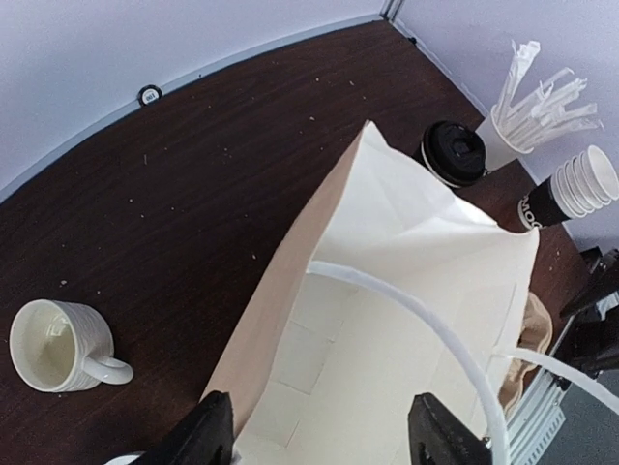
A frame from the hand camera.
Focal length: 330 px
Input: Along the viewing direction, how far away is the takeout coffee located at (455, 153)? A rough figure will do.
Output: 0.35 metres.
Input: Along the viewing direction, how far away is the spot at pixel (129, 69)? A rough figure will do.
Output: 0.37 metres.
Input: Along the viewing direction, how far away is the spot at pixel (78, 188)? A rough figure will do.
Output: 0.36 metres.
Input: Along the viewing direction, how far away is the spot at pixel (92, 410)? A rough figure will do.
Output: 0.28 metres.
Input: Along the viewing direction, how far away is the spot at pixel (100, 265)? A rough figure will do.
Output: 0.34 metres.
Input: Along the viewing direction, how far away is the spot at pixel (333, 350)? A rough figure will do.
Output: 0.35 metres.
